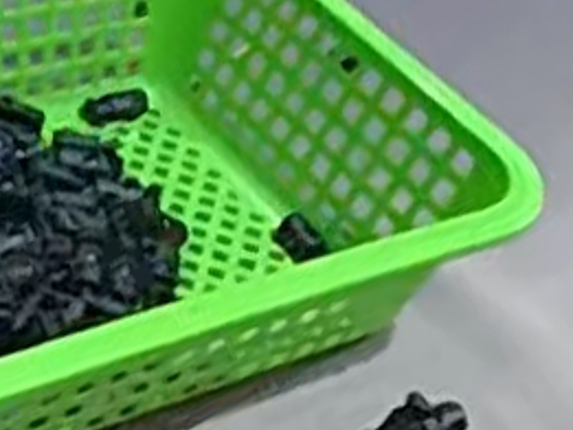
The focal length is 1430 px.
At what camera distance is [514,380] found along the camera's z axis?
1.820ft

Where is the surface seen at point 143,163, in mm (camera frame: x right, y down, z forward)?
(-59, -22, 596)

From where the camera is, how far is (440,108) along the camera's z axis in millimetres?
554

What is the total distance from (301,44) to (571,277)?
5.84 inches

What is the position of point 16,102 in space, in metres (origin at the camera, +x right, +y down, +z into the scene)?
(-0.111, -0.047, 0.588)

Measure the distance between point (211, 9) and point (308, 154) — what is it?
81 millimetres

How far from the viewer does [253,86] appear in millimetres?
611

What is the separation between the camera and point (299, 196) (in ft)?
1.932

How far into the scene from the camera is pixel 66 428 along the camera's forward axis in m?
0.455

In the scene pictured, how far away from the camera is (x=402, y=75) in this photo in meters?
0.568

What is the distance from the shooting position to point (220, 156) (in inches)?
24.35

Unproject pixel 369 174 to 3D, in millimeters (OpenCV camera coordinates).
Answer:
(31, -15, 570)

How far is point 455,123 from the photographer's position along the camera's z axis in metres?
0.552

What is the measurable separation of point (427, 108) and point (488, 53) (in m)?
0.217

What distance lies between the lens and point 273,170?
1.973 feet
